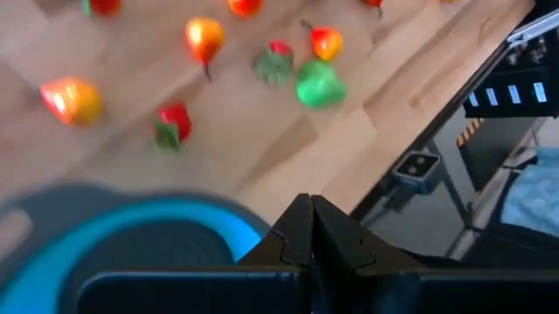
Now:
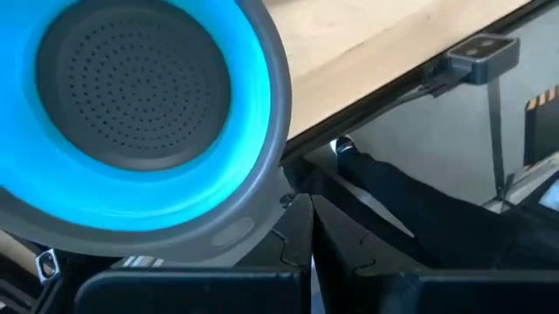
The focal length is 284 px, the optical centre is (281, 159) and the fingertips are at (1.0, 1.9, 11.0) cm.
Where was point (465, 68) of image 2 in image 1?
[413, 184]
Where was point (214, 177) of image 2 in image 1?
out of view
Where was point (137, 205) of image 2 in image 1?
out of view
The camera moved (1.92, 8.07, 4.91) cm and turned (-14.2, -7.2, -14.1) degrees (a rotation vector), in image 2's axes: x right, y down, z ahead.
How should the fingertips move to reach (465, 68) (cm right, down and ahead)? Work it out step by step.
In image 1: (413, 184)
Lens distortion: small
With the camera's turn undone = (413, 184) rotated by (14.2, 7.2, 14.1) degrees = (456, 151)
Disparity in y = 151 - 68 = 83 px
Pixels from centre = 151 - 159 = -8 px
Depth = (focal length · move down - pixels from centre · move ahead) / disparity = (284 · 8.07 - (-8) · 4.91) / 83 = (2291.88 - (-39.28)) / 83 = 2331.16 / 83 = 28.1 cm
Right of the camera ≈ 18.4 cm
Down from the camera ≈ -9.1 cm
Offset = (right, down, depth) - fingertips = (18.4, -9.1, 28.1) - (1.0, 1.9, 11.0) = (17.4, -11.0, 17.1) cm
If I closed now, would that point be between the fingertips? no
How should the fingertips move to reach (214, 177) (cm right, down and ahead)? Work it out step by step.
In image 1: out of view, so can't triangulate
Depth by eye ≈ 22.5 cm
Right of the camera = (x - centre x) · depth / focal length = (214 - 281) · 22.5 / 284 = -5.3 cm
Down from the camera = (y - centre y) · depth / focal length = (177 - 159) · 22.5 / 284 = 1.4 cm
Offset = (right, down, depth) - fingertips = (-5.3, 1.4, 22.5) - (1.0, 1.9, 11.0) = (-6.3, -0.5, 11.5) cm
If I closed now, would that point be between the fingertips? no
